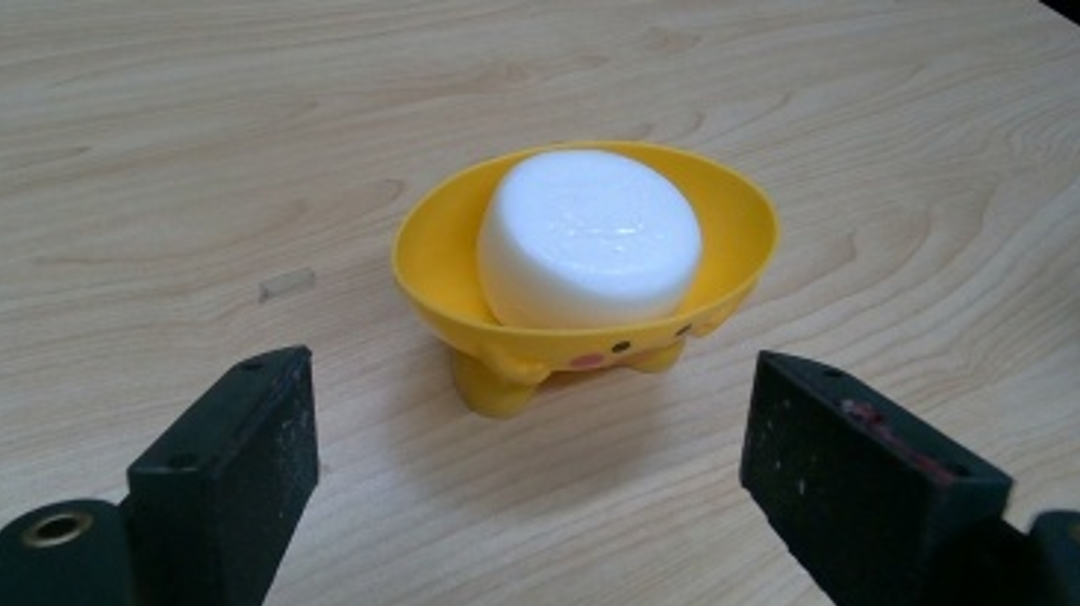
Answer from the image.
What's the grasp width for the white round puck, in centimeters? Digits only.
6.5
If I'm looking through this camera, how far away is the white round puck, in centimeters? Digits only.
18.1
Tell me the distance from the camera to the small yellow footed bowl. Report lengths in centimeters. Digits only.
21.3
